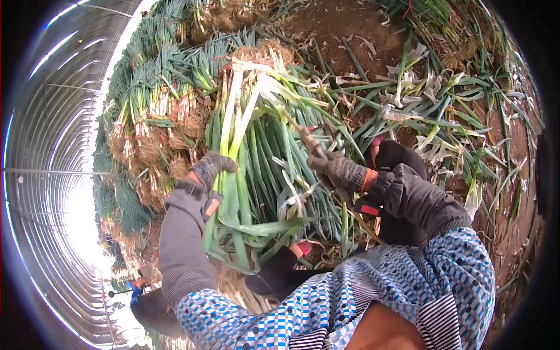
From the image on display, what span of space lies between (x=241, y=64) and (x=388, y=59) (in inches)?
30.66

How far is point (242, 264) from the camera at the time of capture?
42.2cm

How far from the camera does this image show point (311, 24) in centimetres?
84.6

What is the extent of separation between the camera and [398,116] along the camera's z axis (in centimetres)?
61.0

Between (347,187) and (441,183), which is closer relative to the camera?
(347,187)

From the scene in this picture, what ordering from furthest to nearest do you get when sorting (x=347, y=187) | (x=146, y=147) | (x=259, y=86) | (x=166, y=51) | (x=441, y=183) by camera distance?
(x=166, y=51) > (x=146, y=147) > (x=441, y=183) > (x=259, y=86) > (x=347, y=187)

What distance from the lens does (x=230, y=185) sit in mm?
420

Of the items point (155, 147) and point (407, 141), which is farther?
point (155, 147)

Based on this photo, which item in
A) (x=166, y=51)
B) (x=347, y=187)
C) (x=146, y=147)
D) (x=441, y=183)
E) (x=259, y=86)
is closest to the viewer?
(x=347, y=187)

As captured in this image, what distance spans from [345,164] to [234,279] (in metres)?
0.61

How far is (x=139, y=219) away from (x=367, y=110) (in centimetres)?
241.5

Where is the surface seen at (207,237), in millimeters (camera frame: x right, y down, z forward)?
(-169, 154, 394)

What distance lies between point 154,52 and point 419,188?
194.6 centimetres

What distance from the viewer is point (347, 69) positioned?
76.6 centimetres

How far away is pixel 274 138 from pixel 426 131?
2.230ft

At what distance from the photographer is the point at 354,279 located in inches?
9.56

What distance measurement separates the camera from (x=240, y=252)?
16.75 inches

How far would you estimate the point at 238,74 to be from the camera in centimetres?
44.4

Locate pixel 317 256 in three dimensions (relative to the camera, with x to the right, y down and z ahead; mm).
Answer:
(209, 427, 848)

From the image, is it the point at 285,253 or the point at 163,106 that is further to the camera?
the point at 163,106

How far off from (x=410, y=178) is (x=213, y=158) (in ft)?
1.35

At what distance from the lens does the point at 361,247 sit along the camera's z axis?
453 mm

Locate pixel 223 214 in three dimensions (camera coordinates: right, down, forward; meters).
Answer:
(-0.128, 0.095, 0.403)
